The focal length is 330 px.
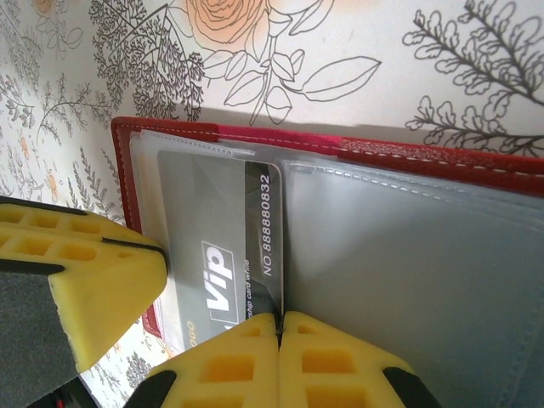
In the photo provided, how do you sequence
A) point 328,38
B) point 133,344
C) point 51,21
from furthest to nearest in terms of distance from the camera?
point 133,344
point 51,21
point 328,38

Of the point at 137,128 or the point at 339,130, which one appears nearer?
the point at 339,130

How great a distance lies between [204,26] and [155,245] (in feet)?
0.257

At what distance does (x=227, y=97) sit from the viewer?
0.102 metres

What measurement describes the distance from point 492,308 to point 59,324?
0.353 feet

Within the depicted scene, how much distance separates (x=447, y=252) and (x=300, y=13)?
0.064m

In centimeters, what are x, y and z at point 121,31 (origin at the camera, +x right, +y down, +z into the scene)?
(-6.2, -7.0, 13.3)

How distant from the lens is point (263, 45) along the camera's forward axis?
89mm

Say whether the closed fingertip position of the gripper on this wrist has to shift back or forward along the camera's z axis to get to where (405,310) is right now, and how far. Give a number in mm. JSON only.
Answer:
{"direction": "back", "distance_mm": 20}

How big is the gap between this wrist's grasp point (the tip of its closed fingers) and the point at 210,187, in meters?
0.046

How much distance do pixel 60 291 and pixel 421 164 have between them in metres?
0.097

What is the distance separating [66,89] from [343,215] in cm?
18.1

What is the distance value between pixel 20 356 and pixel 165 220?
5.6 cm

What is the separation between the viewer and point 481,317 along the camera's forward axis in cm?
6.4

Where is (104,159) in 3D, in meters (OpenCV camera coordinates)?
(-0.088, -0.023, 0.170)

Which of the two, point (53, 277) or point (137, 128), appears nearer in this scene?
point (53, 277)

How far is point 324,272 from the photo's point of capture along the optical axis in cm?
8.4

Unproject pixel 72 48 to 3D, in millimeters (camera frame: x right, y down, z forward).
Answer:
(-103, -79, 167)

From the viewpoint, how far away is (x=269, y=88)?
0.091 m

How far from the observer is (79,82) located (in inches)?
6.68

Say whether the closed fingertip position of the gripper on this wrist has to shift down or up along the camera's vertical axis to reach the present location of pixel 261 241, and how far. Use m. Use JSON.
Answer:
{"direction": "up", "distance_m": 0.025}

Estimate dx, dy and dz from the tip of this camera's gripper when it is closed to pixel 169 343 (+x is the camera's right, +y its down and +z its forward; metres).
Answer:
(-0.049, 0.029, 0.058)

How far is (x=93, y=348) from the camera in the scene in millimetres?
100

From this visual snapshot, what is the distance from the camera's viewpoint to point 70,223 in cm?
12.0

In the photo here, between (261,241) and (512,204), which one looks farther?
(261,241)

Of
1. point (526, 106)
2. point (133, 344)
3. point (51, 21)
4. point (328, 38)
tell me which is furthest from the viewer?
point (133, 344)

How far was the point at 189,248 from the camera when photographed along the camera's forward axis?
0.378 feet
